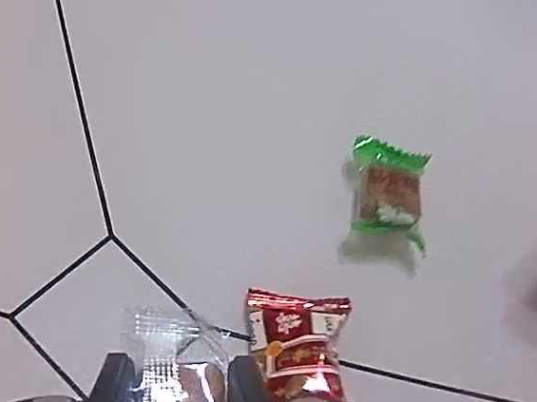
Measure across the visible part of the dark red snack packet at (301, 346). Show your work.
Real size ≈ 2.8 cm
Opposite edges: (249, 343), (336, 349)
Apparent size = √((336 − 249)² + (349 − 343)²) = 87 px
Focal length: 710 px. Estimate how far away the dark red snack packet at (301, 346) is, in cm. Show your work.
Depth = focal length × real size / apparent size = 710 × 2.8 / 87 = 22.9 cm
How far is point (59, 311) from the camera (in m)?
0.226
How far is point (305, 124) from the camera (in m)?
0.277
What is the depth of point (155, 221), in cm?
24.8
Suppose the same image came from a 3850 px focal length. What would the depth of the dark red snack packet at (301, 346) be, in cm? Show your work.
Depth = focal length × real size / apparent size = 3850 × 2.8 / 87 = 123.9 cm
